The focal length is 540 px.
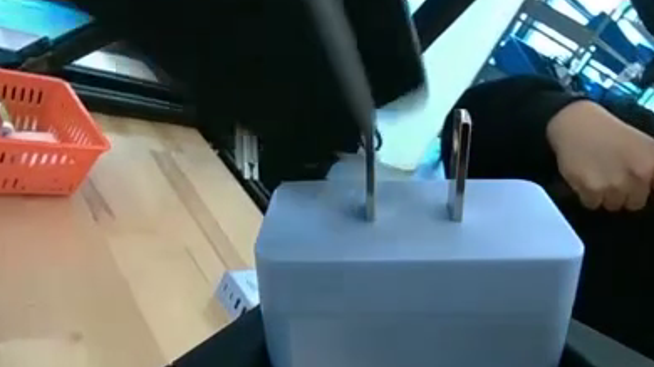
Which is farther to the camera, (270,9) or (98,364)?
(98,364)

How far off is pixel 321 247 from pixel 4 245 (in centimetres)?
39.6

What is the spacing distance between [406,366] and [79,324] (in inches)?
13.59

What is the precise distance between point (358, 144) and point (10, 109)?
513 millimetres

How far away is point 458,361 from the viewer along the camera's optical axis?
0.078m

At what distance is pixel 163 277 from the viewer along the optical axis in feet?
1.462

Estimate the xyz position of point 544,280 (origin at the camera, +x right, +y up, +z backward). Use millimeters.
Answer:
(30, -13, -72)

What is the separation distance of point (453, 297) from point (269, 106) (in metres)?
0.037

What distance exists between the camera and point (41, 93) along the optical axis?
1.679 ft

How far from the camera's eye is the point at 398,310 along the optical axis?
75mm

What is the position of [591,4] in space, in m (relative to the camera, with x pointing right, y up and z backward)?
(1.861, 1.258, -3.841)

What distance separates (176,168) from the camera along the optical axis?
61.0cm

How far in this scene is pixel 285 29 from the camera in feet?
0.230

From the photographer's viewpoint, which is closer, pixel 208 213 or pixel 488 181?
pixel 488 181

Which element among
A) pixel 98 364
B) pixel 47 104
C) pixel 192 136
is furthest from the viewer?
pixel 192 136

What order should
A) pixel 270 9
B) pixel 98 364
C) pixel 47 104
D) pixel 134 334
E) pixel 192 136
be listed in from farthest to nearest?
pixel 192 136
pixel 47 104
pixel 134 334
pixel 98 364
pixel 270 9

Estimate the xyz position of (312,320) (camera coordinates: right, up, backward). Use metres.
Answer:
(-0.002, -0.020, -0.077)

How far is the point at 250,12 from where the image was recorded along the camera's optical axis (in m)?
0.069

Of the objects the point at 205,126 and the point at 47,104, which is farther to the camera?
the point at 205,126

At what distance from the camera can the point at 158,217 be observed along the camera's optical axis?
0.516m

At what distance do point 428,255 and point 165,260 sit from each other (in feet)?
1.394

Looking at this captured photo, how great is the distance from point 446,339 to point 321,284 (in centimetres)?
2.0

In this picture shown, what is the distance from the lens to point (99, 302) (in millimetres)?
390
